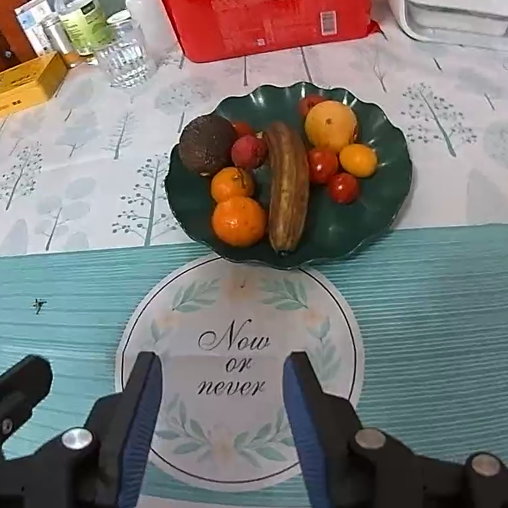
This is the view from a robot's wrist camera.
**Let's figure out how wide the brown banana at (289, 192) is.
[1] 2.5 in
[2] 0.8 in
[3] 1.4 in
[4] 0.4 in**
[3]

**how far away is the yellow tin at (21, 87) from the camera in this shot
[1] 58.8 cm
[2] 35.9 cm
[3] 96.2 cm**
[1]

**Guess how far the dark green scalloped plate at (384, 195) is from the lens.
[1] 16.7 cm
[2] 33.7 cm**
[2]

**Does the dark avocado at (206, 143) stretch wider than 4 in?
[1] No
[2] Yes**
[1]

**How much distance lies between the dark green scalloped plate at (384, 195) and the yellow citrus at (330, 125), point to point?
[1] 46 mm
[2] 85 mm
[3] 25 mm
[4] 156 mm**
[2]

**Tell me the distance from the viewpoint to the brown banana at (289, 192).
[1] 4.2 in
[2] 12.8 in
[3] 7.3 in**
[2]

